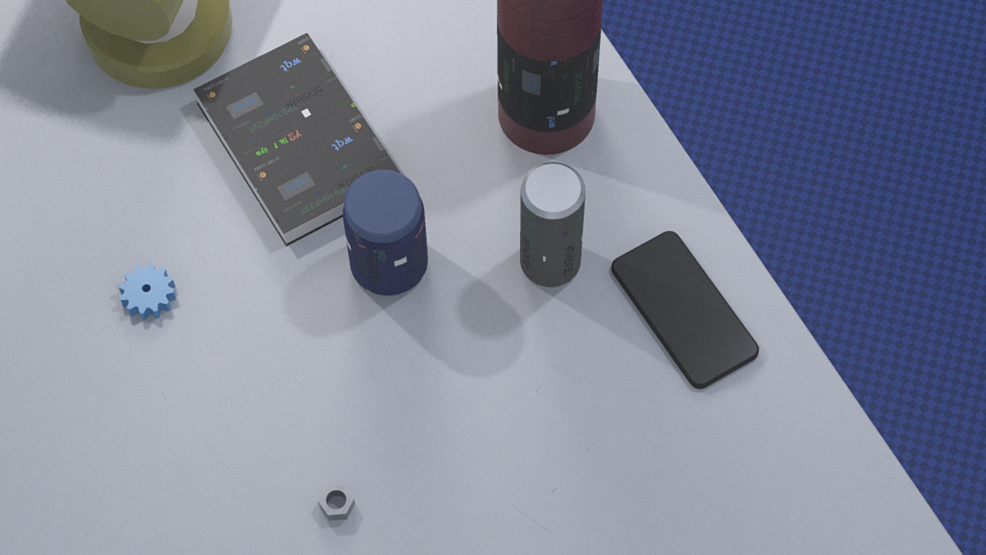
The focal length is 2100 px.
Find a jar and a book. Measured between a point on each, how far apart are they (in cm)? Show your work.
Jar: pixel (385, 232), depth ≈ 172.1 cm
Book: pixel (293, 136), depth ≈ 186.3 cm
Gap in the image plane ≈ 12.5 cm
Depth gap = 186.3 - 172.1 = 14.2 cm
Total distance = √(gap in the image plane² + depth gap²) = √(12.5² + 14.2²) = 18.9 cm
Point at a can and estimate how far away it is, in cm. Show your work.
Location: (551, 223)
Edge pixels: (520, 223), (583, 225)
Size in the image = √((583 - 520)² + (225 - 223)²) = 63 px
True size ≈ 5.1 cm
Distance from the camera = focal length · true size / size in the image = 2100 · 5.1 / 63 = 170.0 cm
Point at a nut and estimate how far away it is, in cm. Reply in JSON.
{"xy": [333, 492], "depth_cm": 173.1}
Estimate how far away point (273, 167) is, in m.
1.849
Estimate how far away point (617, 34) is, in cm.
300.9
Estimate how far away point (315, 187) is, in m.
1.839
